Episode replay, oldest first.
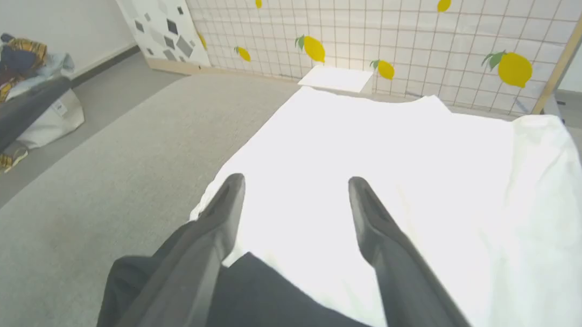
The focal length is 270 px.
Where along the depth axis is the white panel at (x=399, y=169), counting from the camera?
roughly 27.2 cm
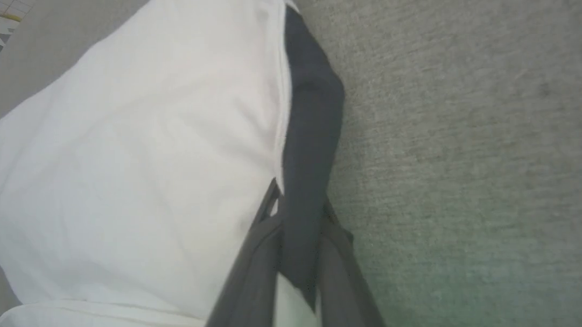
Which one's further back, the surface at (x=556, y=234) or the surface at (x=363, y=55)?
the surface at (x=363, y=55)
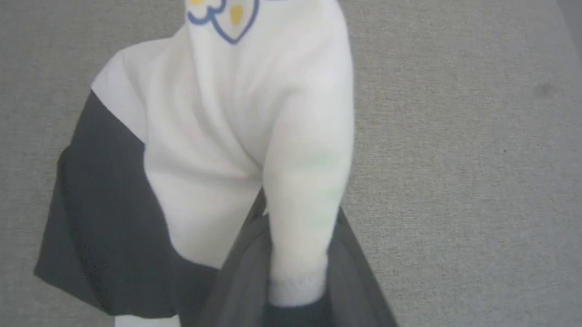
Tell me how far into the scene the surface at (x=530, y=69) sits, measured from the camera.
roughly 21.6 cm
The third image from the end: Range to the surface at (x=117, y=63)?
roughly 174.3 cm
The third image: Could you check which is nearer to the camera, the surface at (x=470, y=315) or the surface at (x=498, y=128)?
the surface at (x=470, y=315)
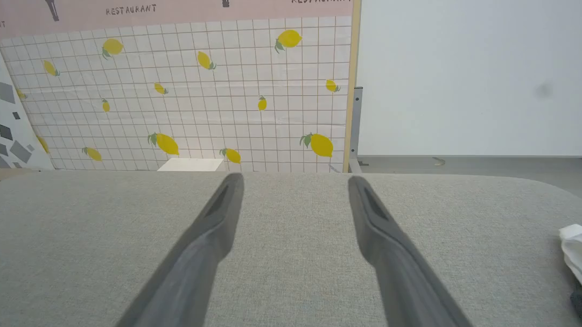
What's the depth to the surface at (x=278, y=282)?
roughly 24.9 cm
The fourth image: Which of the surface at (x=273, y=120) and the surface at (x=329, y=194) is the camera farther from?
the surface at (x=273, y=120)
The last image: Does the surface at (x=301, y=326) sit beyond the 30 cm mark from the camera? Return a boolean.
false
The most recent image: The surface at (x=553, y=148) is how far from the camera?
roughly 104.2 cm
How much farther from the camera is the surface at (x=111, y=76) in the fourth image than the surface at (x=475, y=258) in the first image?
71.2 cm
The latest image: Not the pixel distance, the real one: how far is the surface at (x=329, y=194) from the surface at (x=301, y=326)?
roughly 19.7 cm
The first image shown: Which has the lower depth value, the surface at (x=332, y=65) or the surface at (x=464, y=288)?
the surface at (x=464, y=288)
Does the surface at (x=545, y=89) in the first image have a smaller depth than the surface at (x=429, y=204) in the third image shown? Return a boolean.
false
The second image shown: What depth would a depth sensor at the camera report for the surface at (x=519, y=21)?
roughly 7.4 cm
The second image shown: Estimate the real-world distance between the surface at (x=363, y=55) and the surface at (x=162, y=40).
roughly 10.6 cm
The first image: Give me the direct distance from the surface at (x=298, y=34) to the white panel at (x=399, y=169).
roughly 81.9 cm
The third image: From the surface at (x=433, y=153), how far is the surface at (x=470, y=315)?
roughly 10.5 cm
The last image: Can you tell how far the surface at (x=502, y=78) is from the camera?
roughly 94.5 cm
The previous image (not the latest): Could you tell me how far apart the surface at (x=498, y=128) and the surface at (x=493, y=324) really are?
roughly 13.4 cm
